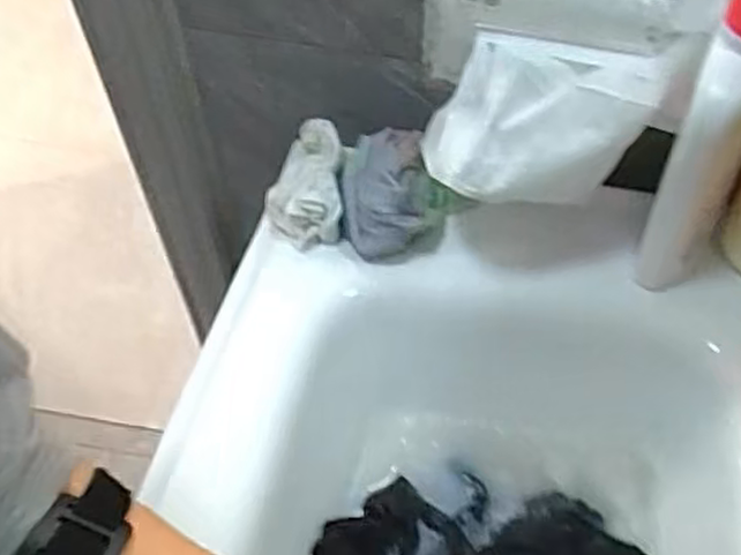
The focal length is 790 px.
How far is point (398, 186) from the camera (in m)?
0.612
